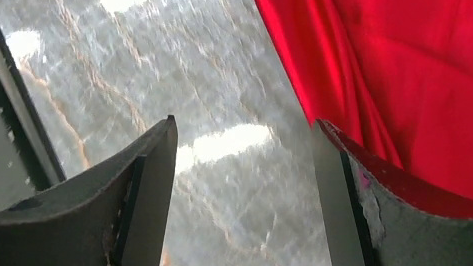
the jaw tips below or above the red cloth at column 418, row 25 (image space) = Below
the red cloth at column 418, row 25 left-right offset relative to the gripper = Right: 85 millimeters
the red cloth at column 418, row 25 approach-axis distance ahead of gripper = 60 millimeters
